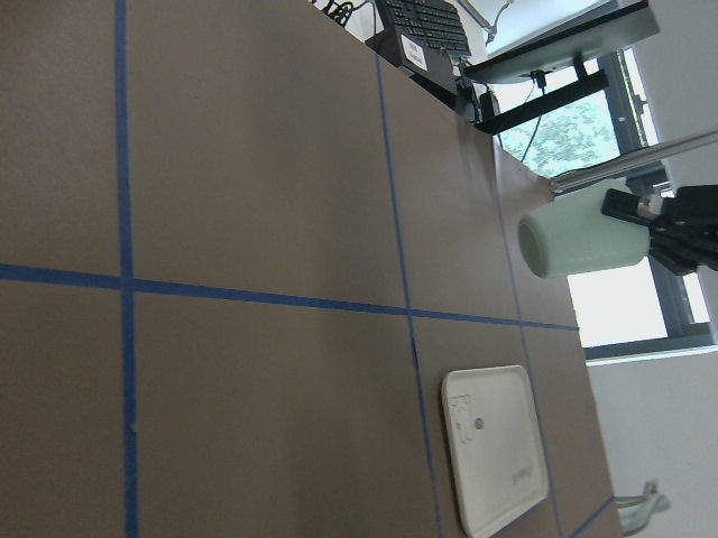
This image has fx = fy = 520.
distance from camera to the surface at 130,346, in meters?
0.386 m
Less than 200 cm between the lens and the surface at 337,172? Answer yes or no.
Yes
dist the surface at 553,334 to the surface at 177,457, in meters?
0.943 m
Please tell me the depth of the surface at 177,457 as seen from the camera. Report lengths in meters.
0.396 m
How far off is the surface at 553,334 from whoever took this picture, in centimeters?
114.9 cm
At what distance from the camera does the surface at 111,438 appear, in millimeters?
361 mm
